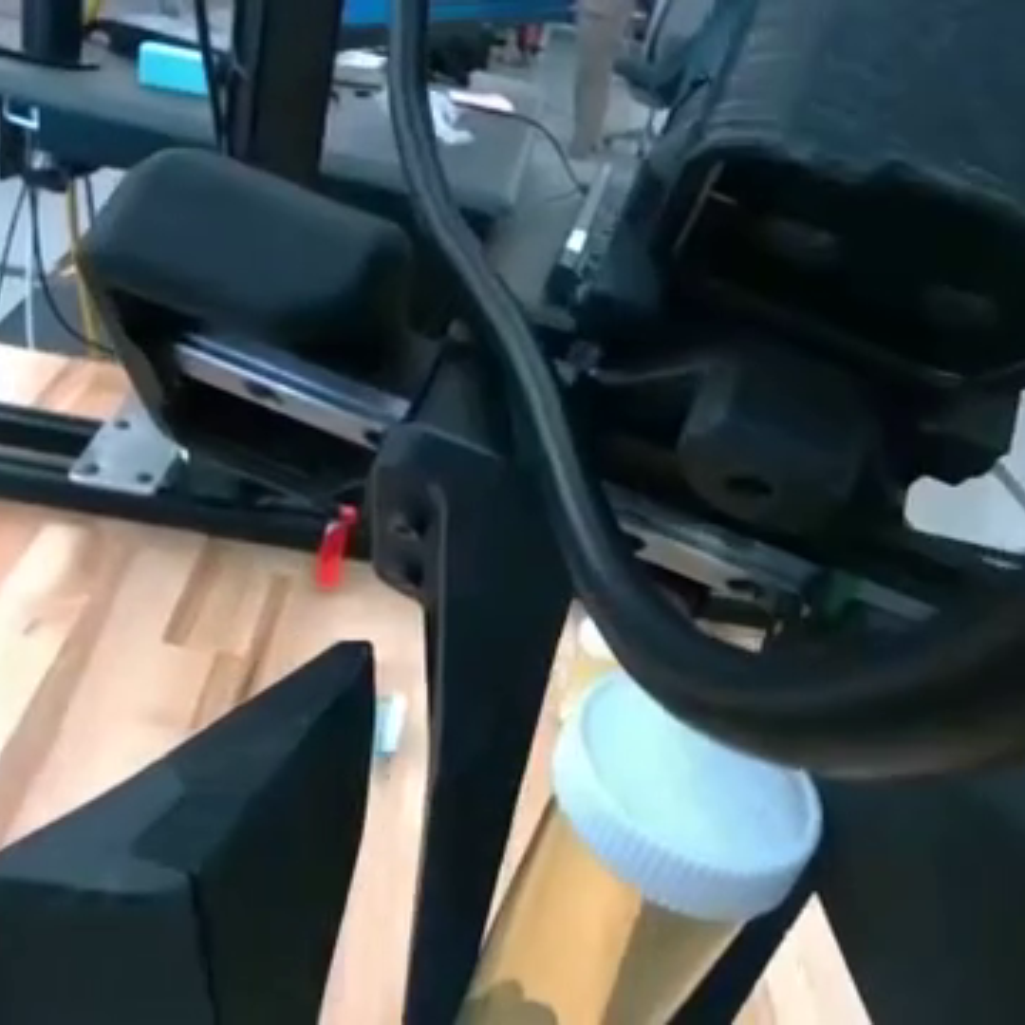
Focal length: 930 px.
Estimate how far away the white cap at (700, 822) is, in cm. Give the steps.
Actual span ≈ 2.5 cm
Edges: (559, 745), (798, 876)
Span in pixels = √((798 - 559)² + (876 - 745)²) = 273 px
Distance from the camera = focal length × actual span / span in pixels = 930 × 2.5 / 273 = 8.5 cm
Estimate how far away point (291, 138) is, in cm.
42.7
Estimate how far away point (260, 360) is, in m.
0.134
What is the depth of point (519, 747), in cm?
11.4
